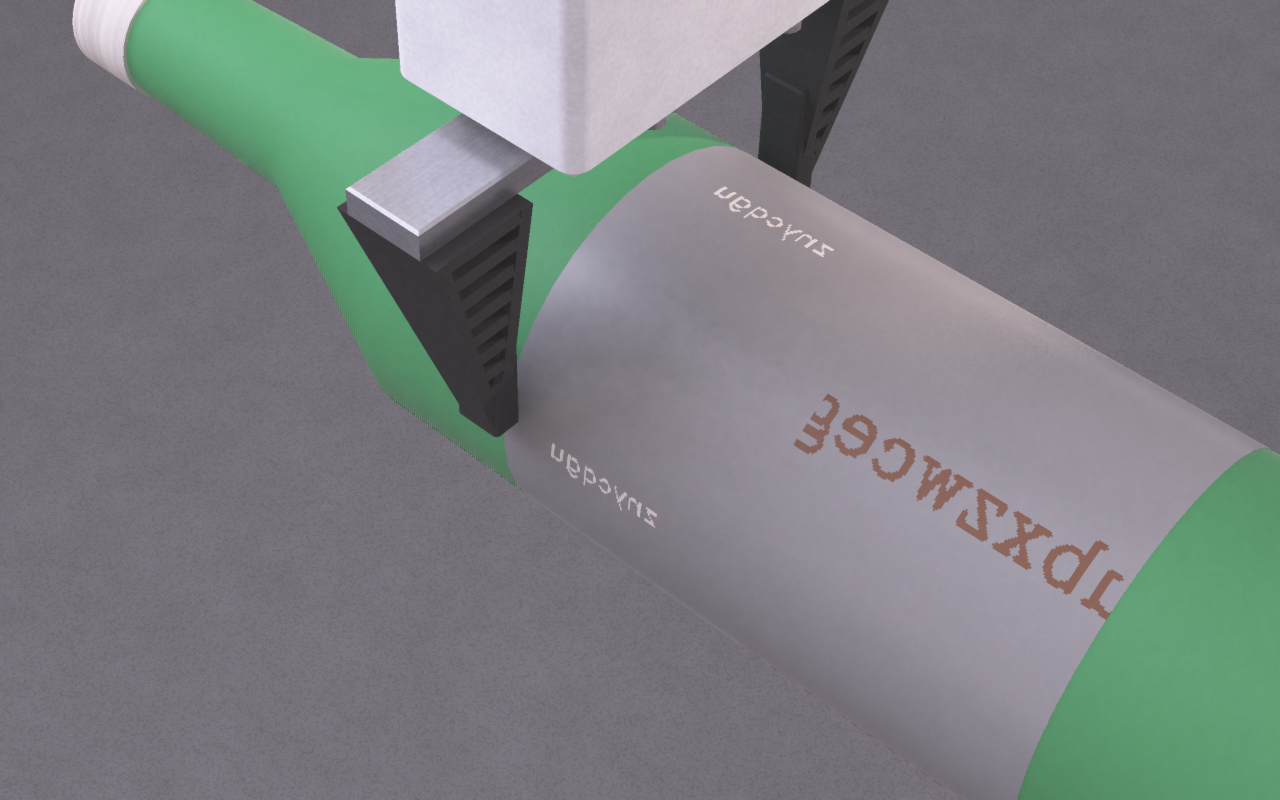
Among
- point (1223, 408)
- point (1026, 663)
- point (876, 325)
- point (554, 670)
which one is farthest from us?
point (1223, 408)

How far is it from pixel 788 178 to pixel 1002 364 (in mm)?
63

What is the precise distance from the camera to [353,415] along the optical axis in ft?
6.328

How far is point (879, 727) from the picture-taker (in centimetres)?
33.9

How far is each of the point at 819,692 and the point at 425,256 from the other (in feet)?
0.334

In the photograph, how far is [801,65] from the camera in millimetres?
380

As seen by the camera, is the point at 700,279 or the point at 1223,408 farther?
the point at 1223,408

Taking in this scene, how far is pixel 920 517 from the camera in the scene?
12.63 inches

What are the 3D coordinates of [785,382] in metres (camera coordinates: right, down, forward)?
(0.024, -0.003, 0.335)

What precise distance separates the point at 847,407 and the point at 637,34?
0.070 metres

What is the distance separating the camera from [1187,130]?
2.243 metres

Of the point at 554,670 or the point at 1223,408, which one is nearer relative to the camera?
the point at 554,670

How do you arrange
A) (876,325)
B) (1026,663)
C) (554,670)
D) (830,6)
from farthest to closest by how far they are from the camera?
(554,670)
(830,6)
(876,325)
(1026,663)

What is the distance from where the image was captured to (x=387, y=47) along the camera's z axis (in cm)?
231.5

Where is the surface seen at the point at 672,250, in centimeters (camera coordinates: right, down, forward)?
(0.5, -2.5, 35.1)

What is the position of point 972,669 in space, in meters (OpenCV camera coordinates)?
(0.051, 0.041, 0.317)

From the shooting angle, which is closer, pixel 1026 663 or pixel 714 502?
pixel 1026 663

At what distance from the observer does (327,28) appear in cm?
233.6

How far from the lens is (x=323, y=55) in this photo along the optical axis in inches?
16.51

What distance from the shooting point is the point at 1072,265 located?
2091mm

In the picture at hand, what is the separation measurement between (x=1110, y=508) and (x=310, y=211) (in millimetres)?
168

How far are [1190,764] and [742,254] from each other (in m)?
0.111
